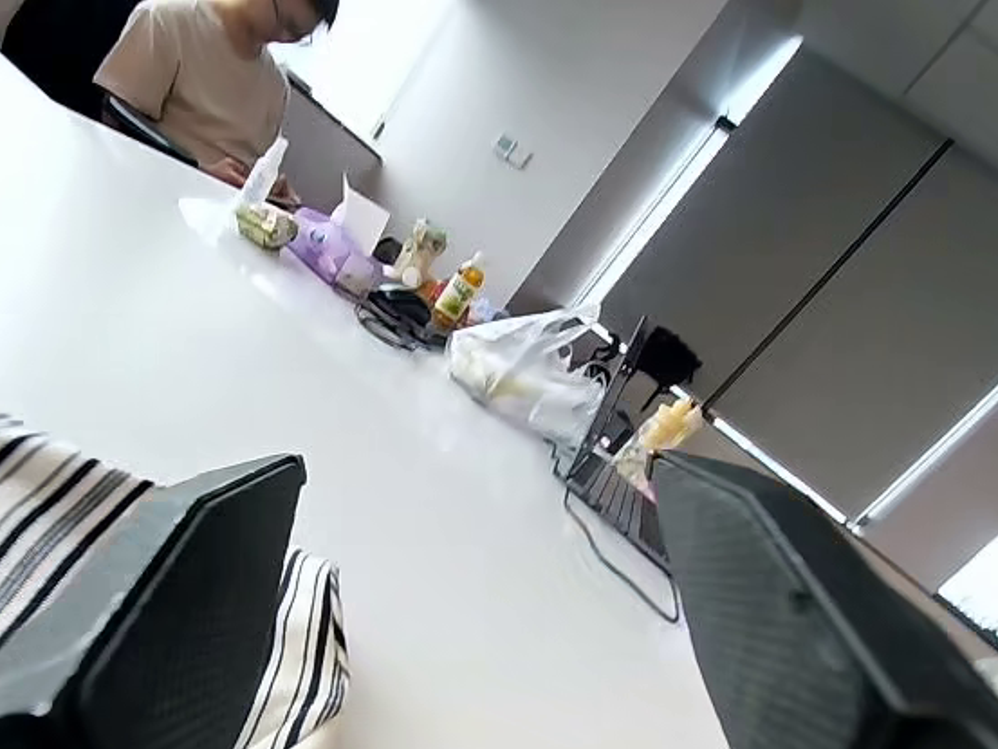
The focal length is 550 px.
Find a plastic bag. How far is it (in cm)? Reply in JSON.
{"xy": [508, 363], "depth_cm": 81.8}
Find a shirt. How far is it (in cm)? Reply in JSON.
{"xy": [174, 65], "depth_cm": 127.7}
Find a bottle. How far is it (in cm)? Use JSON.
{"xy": [452, 305], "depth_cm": 109.3}
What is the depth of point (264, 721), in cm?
18.9
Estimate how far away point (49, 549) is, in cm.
19.6
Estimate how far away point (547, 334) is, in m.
0.789
